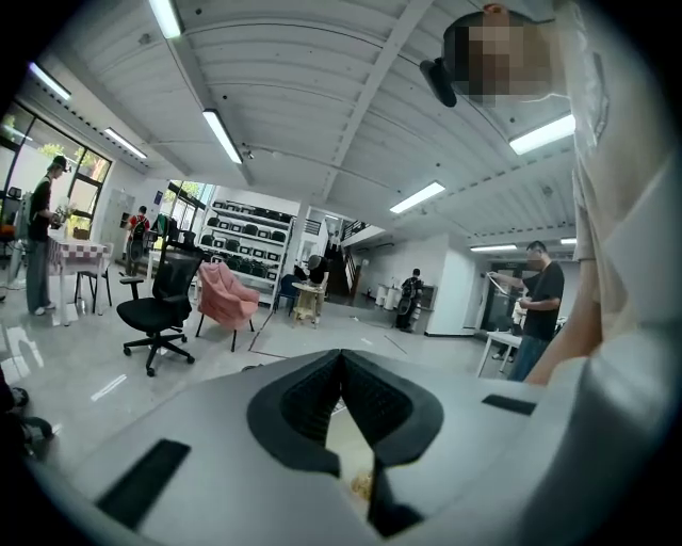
(1) What's the z-distance of the surface at (468,332) from the camera? Roughly is fine. Tell me briefly.
Solution: 4.1m or so.
(2) Need depth of the surface at (441,294) from the camera. Roughly is fine. Tell me briefly.
Solution: About 3.8m from the camera.
(3) Of the surface at (269,302) and the pink chair, which has the smaller depth? Tell me briefly.
Solution: the pink chair
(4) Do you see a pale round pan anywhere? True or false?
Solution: False.
